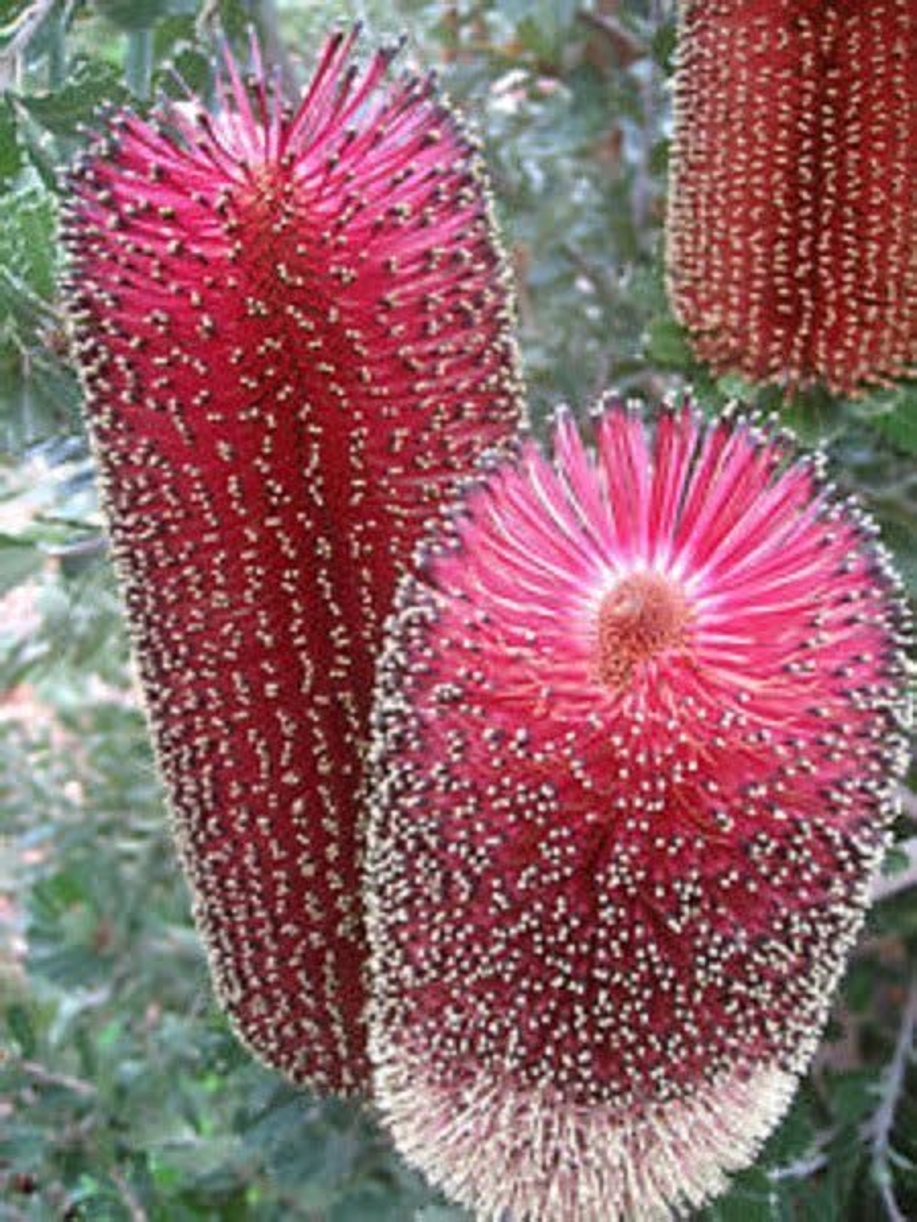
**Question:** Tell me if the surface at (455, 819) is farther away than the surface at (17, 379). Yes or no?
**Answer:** no

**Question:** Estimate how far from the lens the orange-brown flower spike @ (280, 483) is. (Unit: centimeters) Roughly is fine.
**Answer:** Its depth is about 37 cm.

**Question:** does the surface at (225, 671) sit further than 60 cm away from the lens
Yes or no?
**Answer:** no

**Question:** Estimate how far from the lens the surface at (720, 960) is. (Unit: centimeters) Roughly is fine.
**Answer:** Around 35 cm.

